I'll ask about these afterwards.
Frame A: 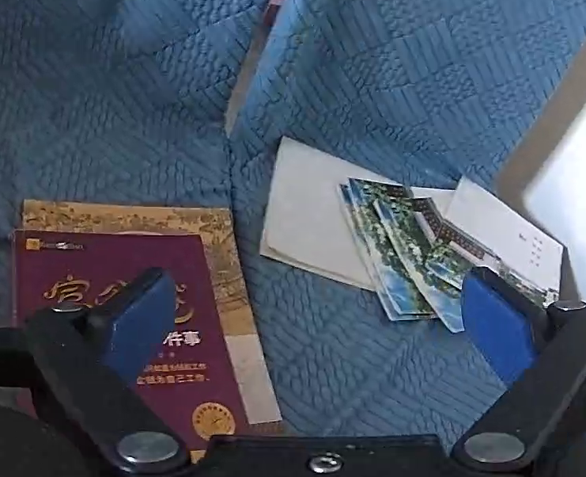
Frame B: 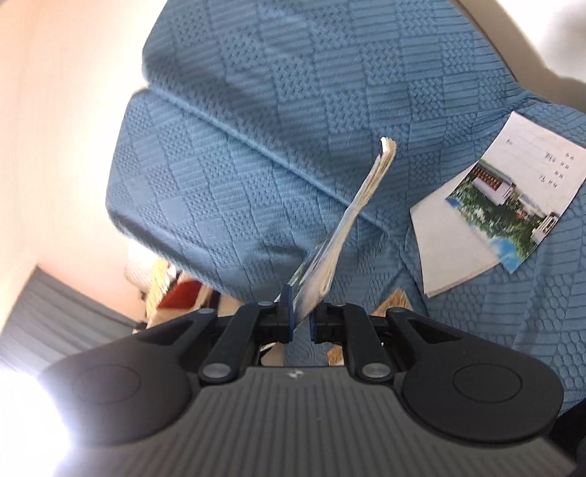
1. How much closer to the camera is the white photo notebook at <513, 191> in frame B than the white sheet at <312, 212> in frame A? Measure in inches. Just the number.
13.6
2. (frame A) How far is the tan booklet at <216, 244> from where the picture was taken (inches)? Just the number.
20.6
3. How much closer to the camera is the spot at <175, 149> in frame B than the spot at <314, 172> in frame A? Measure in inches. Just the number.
9.7
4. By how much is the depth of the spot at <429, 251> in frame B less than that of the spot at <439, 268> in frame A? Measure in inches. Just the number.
10.5
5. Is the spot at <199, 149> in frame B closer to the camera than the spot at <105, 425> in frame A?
no
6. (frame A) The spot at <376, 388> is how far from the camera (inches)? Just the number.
19.9
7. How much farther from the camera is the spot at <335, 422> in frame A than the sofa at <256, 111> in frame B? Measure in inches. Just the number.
6.0
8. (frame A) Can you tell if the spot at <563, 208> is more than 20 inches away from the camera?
yes
